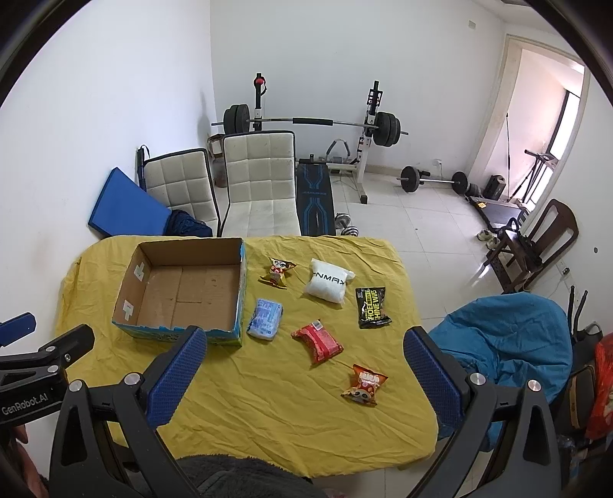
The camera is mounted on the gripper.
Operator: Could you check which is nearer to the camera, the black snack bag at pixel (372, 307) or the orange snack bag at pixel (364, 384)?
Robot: The orange snack bag.
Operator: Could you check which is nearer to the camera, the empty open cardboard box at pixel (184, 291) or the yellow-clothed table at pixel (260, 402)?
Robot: The yellow-clothed table.
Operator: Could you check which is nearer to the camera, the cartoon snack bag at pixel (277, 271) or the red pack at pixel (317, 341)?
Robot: The red pack.
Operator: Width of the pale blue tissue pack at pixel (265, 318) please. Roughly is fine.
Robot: 7 centimetres.
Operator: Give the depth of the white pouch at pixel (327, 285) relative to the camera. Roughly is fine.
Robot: 58 centimetres.
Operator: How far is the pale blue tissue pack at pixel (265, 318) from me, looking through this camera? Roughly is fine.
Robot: 53 centimetres.
